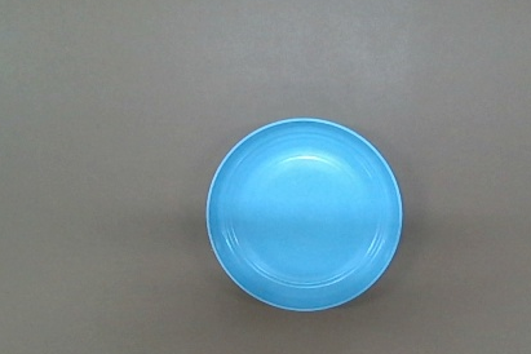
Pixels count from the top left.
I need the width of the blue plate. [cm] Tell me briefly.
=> The real-world width of the blue plate is close to 19.6 centimetres.
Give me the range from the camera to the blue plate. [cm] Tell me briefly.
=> The distance between the lens and the blue plate is 52.3 centimetres.
